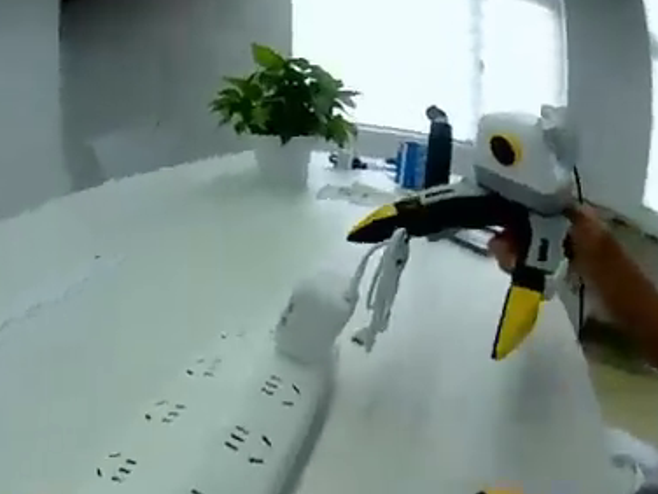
Q: distance between the potted green plant at (286, 102) and the large white desk at (34, 312)? Give it in cm.
Around 68.5 cm.
Find the depth of point (160, 151). Give it in cm.
Roughly 145.8 cm.
Give the depth of the potted green plant at (286, 102) relative to the camera. Give it in cm.
The potted green plant at (286, 102) sits about 81.1 cm away.
